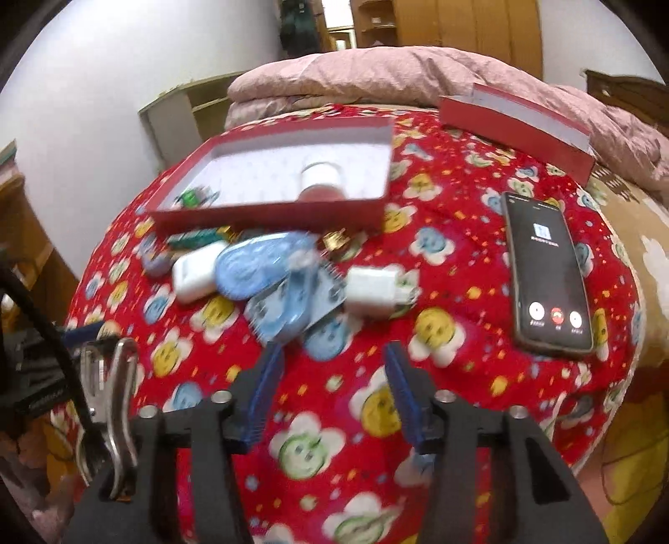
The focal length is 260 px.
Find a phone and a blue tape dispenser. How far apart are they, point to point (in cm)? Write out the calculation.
Phone: pixel (551, 312), depth ≈ 13.4 cm
Blue tape dispenser: pixel (254, 265), depth ≈ 17.9 cm
Gap in the image plane ≈ 21.4 cm
Depth gap = 17.9 − 13.4 = 4.5 cm
Straight-line distance = √(gap in the image plane² + depth gap²) = √(21.4² + 4.5²) = 21.9 cm
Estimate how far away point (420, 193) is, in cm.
22.0
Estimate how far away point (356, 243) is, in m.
0.20
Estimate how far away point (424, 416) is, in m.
0.07
